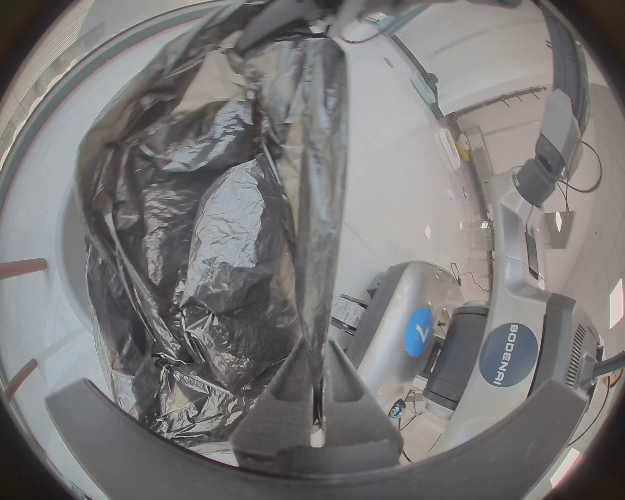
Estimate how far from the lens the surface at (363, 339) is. Approx. 29.1 centimetres
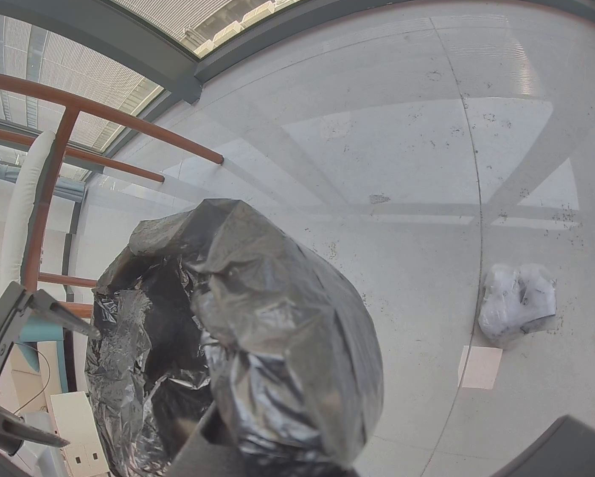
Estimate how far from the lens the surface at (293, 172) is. Approx. 44.6 centimetres
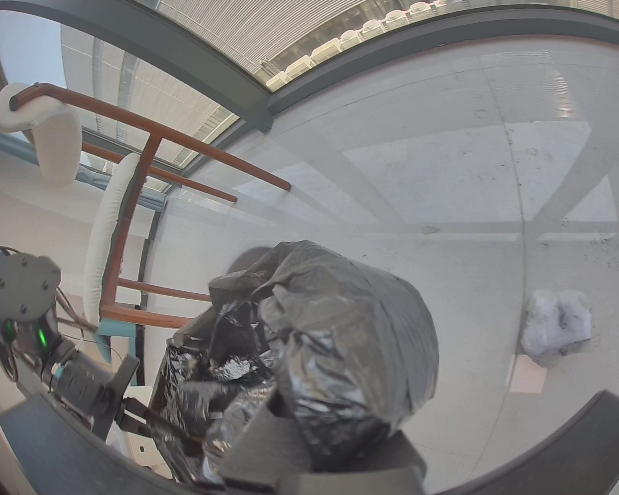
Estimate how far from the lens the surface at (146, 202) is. Approx. 197.2 centimetres
